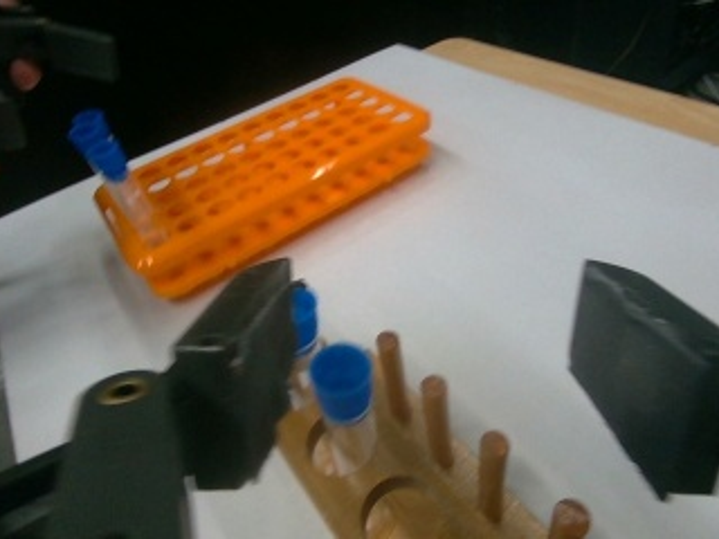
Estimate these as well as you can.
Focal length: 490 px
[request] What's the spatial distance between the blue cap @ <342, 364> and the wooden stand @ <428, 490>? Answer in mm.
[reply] about 47 mm
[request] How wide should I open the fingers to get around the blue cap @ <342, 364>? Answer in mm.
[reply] about 15 mm
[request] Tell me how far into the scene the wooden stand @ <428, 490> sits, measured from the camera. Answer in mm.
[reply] about 140 mm
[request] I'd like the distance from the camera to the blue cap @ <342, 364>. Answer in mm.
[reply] about 127 mm
